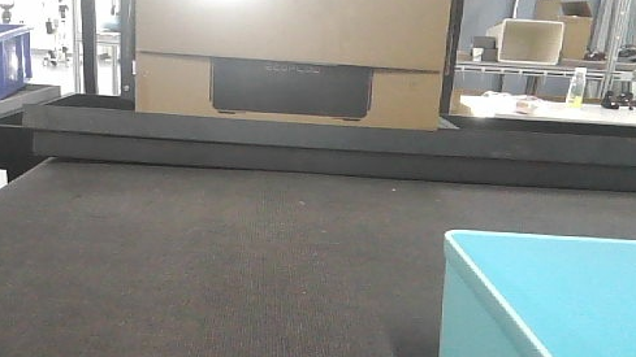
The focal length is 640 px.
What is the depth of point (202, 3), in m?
0.916
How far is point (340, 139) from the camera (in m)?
0.957
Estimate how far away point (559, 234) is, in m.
0.768
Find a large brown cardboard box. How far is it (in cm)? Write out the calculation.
Pixel: (320, 24)
Opposite edges: (136, 36), (444, 55)
Size in the image = √((444 - 136)² + (55 - 36)²) = 309 px
Actual size ≈ 45.5 cm
Depth = focal length · actual size / size in the image = 640 · 45.5 / 309 = 94.2 cm
